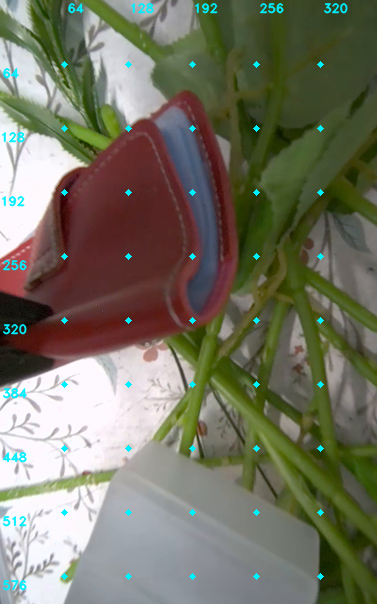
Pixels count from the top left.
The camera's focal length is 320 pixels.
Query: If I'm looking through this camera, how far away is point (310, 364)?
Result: 12.3 centimetres
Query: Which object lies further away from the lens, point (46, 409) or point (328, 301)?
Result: point (46, 409)
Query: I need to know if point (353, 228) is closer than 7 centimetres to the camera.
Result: no
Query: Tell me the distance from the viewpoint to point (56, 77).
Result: 15.2 centimetres
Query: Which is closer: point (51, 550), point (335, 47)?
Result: point (335, 47)
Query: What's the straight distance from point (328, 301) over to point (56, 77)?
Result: 14.4 centimetres
